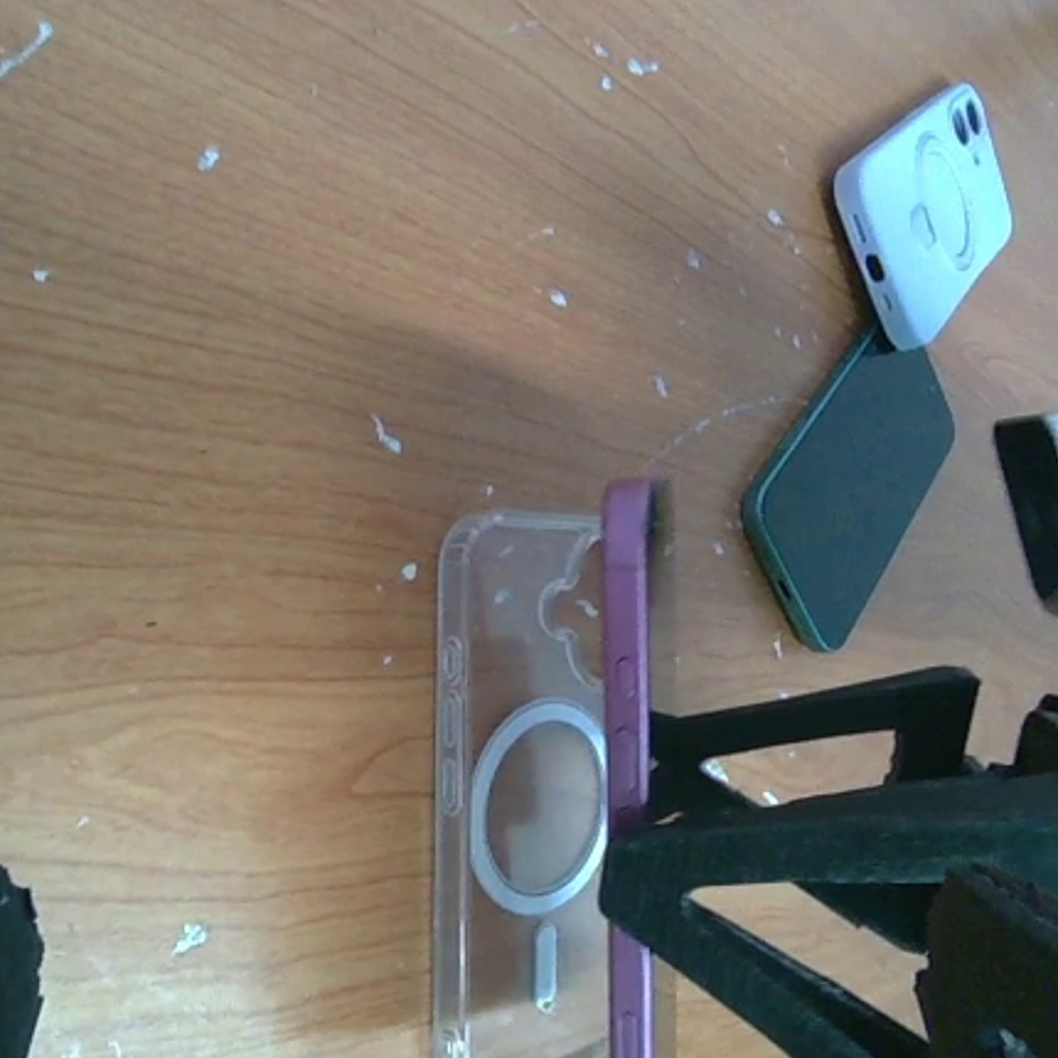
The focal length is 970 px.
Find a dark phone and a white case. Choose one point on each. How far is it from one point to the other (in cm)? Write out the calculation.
Dark phone: pixel (835, 495), depth ≈ 34.4 cm
White case: pixel (923, 198), depth ≈ 38.1 cm
Offset across the image ≈ 13.2 cm
Depth offset = 38.1 − 34.4 = 3.7 cm
Total distance = √(offset across the image² + depth offset²) = √(13.2² + 3.7²) = 13.7 cm
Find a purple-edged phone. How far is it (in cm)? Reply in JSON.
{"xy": [628, 500], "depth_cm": 16.8}
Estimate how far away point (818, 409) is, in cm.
34.2
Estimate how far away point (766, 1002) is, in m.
0.154
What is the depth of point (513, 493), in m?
0.249
